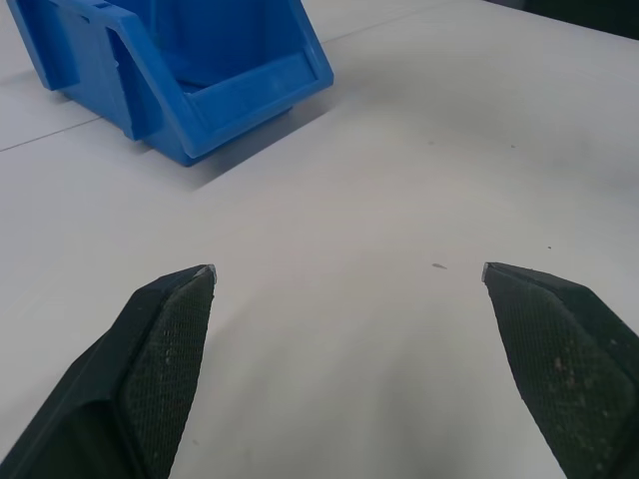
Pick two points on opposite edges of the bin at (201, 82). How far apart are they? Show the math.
Actual span ≈ 18.0 cm
Edge pixels: (42, 82), (331, 82)
Span in pixels = 331 − 42 = 289 px
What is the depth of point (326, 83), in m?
0.251
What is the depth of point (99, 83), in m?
0.218
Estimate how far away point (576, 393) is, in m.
0.067
